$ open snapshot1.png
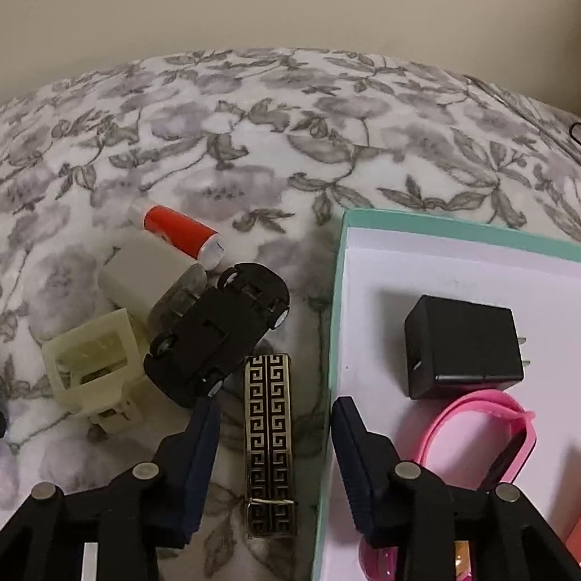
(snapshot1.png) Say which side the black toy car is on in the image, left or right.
left
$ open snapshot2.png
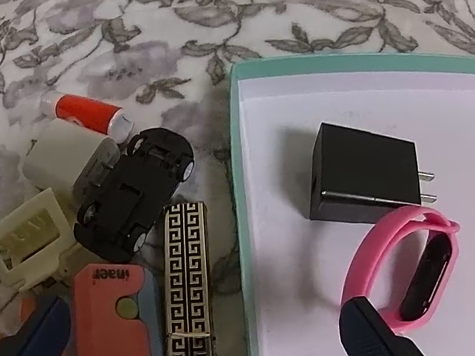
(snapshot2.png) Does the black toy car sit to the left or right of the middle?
left
